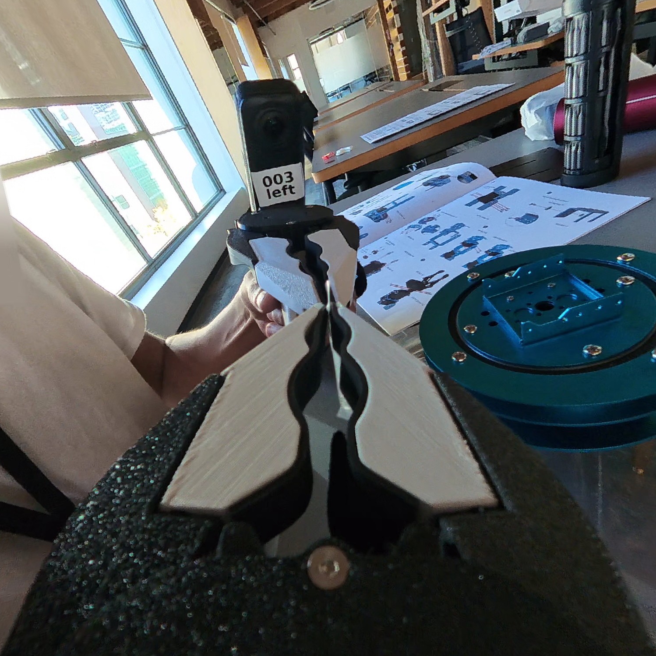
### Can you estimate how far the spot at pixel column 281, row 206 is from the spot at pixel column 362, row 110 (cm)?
231.0 centimeters

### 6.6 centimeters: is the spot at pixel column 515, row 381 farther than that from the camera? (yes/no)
yes

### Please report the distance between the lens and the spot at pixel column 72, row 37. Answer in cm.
241.5 centimeters

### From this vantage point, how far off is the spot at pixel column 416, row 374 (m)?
0.094 meters

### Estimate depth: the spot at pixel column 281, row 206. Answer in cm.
29.2 centimeters

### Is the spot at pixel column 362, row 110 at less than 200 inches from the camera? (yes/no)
yes

